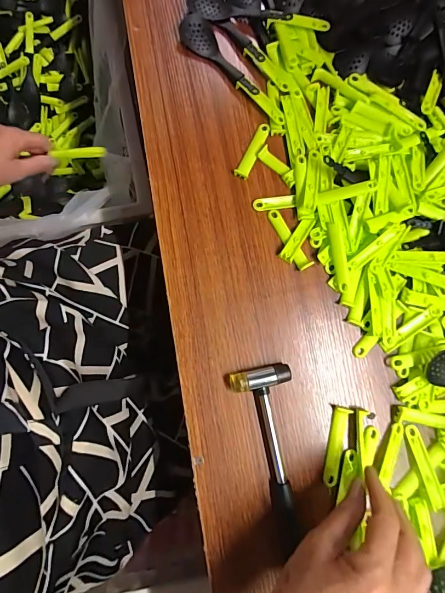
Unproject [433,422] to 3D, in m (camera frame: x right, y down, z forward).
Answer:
(0.221, 0.127, 0.399)

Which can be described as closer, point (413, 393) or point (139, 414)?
point (413, 393)

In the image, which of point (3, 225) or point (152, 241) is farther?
point (3, 225)

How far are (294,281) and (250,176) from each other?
131 millimetres

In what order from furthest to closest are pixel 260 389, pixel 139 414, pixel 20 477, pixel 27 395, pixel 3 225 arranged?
1. pixel 3 225
2. pixel 139 414
3. pixel 260 389
4. pixel 27 395
5. pixel 20 477

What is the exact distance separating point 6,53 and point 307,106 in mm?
708

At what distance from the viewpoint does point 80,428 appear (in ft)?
1.282

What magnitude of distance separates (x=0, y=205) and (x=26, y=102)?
23.8cm

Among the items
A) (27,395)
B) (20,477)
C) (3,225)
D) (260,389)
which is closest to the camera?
(20,477)

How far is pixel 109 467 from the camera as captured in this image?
1.388 ft

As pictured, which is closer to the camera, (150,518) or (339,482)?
(339,482)

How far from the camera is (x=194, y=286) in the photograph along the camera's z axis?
398mm

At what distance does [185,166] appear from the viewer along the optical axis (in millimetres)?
408

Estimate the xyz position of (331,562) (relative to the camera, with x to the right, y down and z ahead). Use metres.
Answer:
(0.084, 0.199, 0.309)

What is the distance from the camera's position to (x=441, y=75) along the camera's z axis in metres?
0.422

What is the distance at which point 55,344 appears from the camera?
0.406 m

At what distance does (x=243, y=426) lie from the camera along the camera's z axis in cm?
39.3

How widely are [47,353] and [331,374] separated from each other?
0.297 metres

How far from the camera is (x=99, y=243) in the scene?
1.760ft

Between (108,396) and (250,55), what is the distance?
17.08 inches

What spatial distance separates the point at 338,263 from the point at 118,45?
573 millimetres

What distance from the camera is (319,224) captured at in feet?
1.328

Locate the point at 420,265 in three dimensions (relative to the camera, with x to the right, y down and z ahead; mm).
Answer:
(218, -38, 401)
